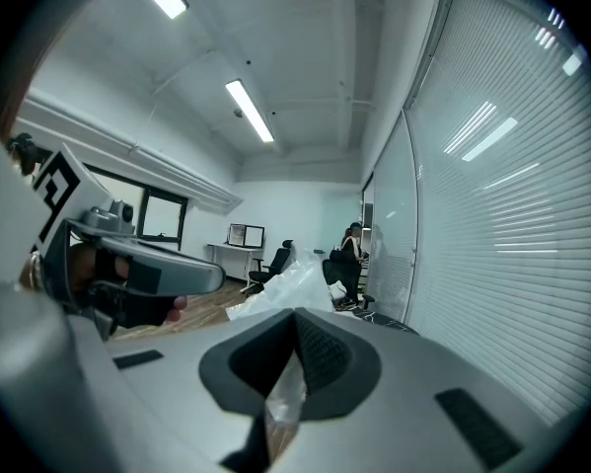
What depth does the camera see the spot at pixel (x=397, y=276) at, in millimeters? Roughly is fine.

about 1069 mm

For this image, determine the depth of the spot at pixel (x=359, y=127). Give it in millimeters. Roughly is fine.

about 2488 mm

Compare the depth of the spot at pixel (x=396, y=234) and the spot at pixel (x=179, y=150); which is closer to the camera?

the spot at pixel (x=396, y=234)

I want to know how far the spot at pixel (x=408, y=296) is from the spot at pixel (x=388, y=295). Give it in millimeters. Roughly is fine.

about 394 mm

Give the depth of the spot at pixel (x=408, y=296) relative to the camera. Give it in millimeters. Roughly is fine.

about 813 mm

